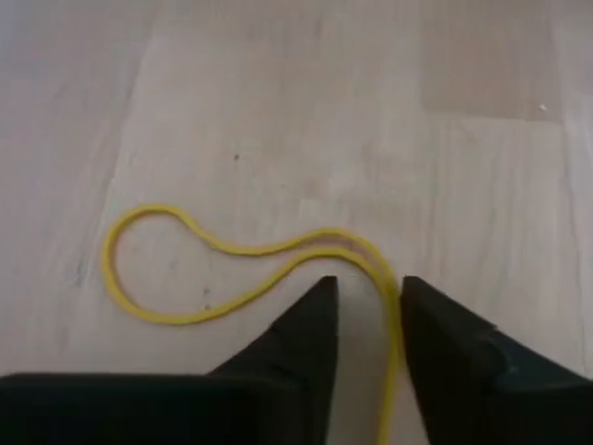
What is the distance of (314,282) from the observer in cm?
10.0

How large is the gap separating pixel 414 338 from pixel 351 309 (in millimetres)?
17

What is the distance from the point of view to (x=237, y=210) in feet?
0.349

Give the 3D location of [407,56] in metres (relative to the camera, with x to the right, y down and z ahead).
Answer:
(0.033, -0.049, 0.116)

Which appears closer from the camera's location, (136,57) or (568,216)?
(568,216)

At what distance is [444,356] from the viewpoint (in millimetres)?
72

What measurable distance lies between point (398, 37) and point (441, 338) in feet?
0.292

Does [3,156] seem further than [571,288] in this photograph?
Yes

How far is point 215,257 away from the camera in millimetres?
104

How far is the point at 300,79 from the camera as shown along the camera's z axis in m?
0.116

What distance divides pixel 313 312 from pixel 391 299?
0.085ft

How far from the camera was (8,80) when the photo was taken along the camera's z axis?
122 mm

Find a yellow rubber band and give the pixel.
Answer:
(235,265)

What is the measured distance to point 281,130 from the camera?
112 mm

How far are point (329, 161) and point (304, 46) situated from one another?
37 mm

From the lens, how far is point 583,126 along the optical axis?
10.6 cm

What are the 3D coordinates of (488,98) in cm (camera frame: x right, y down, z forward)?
(5.5, -3.6, 11.0)
